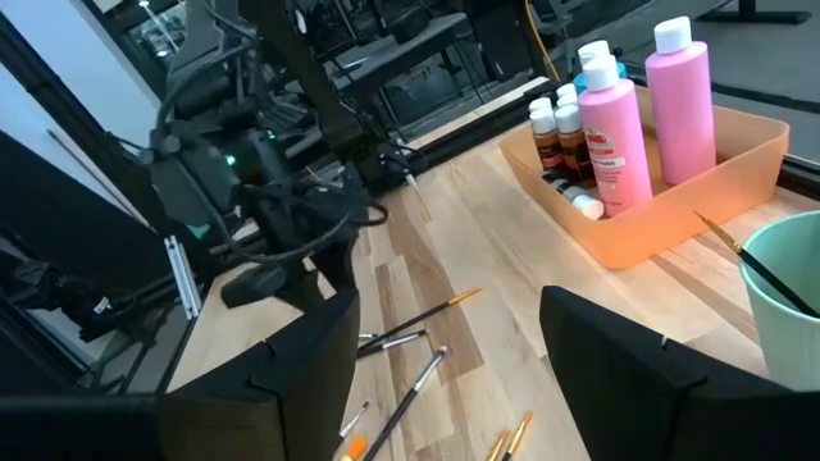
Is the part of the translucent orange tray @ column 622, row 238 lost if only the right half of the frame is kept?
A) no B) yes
A
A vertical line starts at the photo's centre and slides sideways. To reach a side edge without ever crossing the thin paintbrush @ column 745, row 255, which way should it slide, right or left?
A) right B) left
B
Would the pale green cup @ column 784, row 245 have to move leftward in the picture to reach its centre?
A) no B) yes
B
